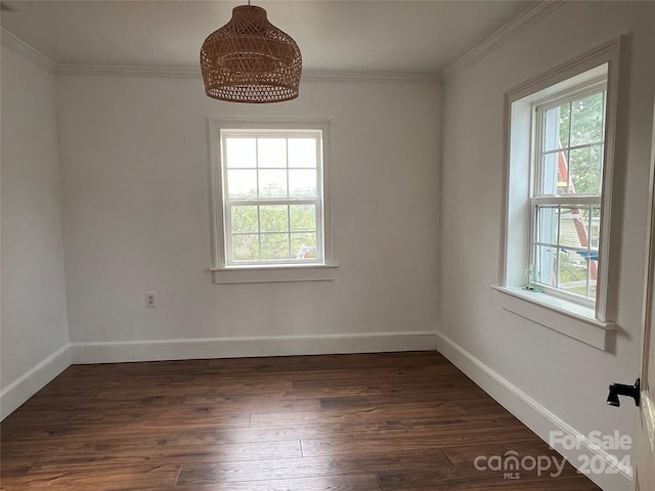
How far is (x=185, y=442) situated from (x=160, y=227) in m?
1.78

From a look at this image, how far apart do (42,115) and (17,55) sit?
44 centimetres

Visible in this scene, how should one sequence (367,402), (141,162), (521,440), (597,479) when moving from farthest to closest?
1. (141,162)
2. (367,402)
3. (521,440)
4. (597,479)

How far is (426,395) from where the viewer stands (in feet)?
9.70

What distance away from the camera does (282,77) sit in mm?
1949

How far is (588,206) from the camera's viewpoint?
86.9 inches

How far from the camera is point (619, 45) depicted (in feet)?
5.97

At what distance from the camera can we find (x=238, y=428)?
253 cm

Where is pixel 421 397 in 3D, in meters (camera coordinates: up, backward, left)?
(-1.02, -2.92, -0.63)

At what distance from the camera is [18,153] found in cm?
285

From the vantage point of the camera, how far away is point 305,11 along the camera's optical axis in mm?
2439

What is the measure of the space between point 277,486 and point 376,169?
252 centimetres

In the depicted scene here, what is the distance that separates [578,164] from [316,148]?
2.04m

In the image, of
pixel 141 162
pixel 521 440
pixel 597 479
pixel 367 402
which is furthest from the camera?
pixel 141 162

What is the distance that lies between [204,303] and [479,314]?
2.19 metres

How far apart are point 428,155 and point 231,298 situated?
81.3 inches

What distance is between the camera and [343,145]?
363 cm

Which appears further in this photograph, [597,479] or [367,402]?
[367,402]

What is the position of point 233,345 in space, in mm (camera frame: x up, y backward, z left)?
(-847, -3691, 795)

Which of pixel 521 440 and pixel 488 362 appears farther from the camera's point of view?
pixel 488 362

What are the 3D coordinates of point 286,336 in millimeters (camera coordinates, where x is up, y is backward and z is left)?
(-780, -3744, 357)

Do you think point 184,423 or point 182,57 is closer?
point 184,423

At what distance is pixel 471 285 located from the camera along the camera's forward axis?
3.25 meters
